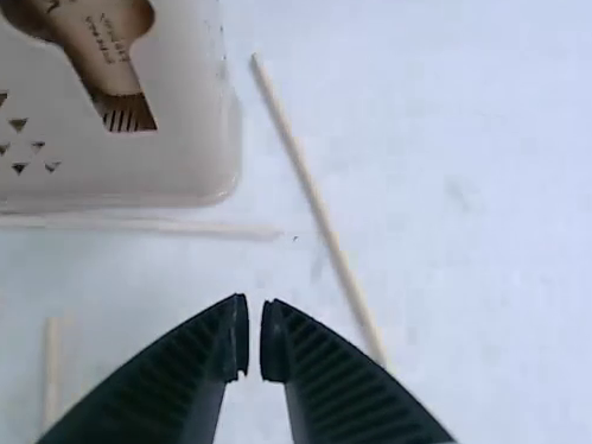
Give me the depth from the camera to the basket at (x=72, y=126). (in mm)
Looks like 212 mm.
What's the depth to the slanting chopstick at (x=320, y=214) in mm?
Its depth is about 262 mm.
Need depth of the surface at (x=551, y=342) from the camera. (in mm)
Close to 229 mm.
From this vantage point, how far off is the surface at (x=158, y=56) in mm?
Roughly 183 mm from the viewpoint.
